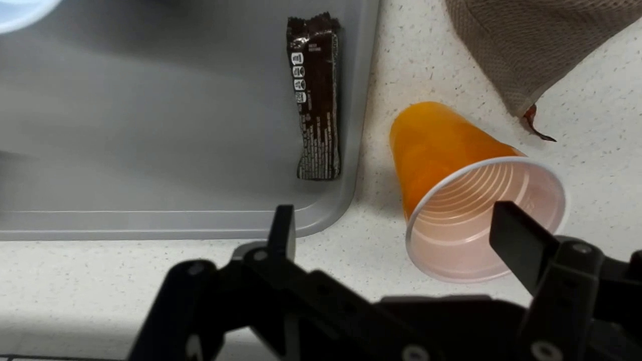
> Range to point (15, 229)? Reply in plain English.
The camera is 330 mm from point (15, 229).
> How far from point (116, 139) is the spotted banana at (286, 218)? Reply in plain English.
I can't tell, because I don't see any spotted banana.
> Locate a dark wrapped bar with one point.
(316, 101)
